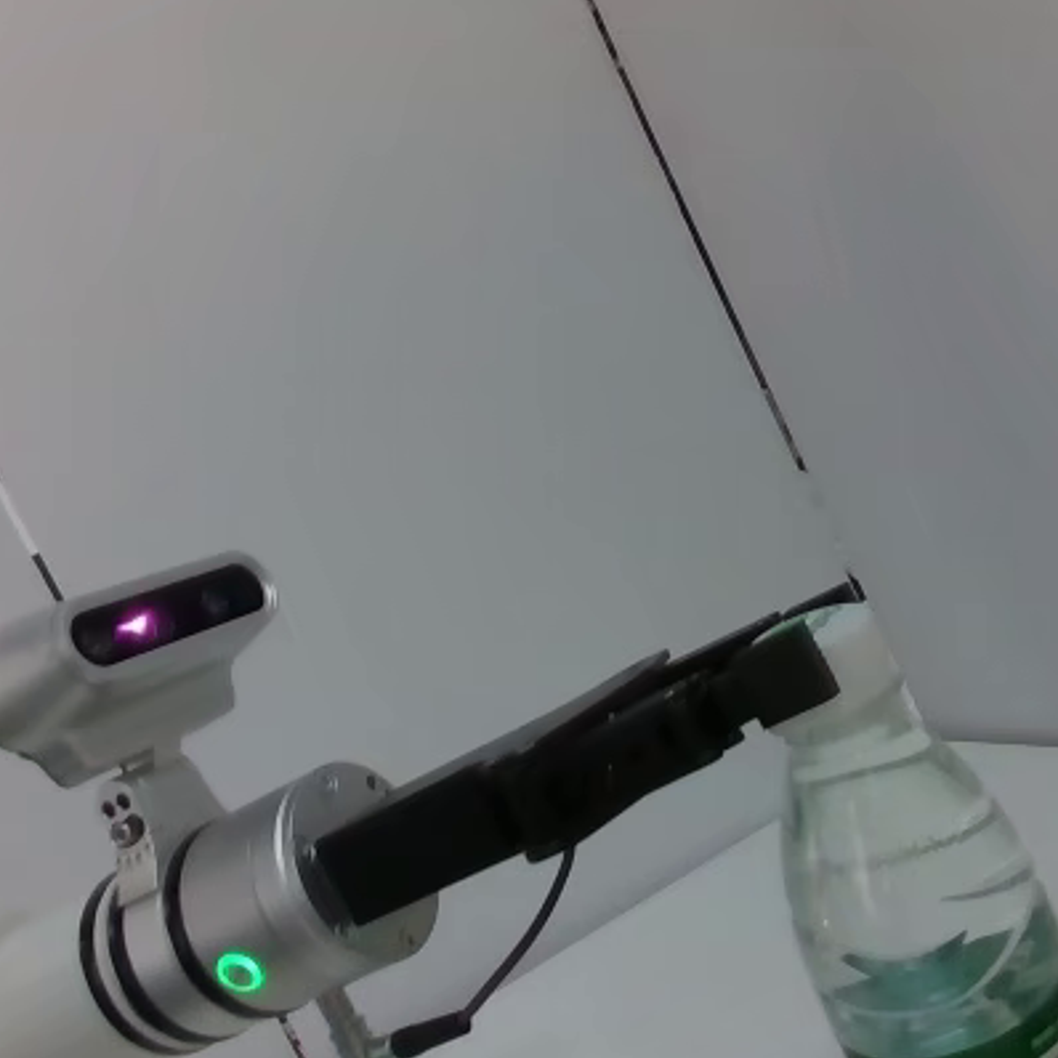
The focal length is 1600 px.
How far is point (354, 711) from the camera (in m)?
0.857
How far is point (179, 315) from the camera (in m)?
0.820
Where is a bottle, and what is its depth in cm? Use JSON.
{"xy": [926, 926], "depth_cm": 38.2}
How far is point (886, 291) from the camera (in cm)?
77.7
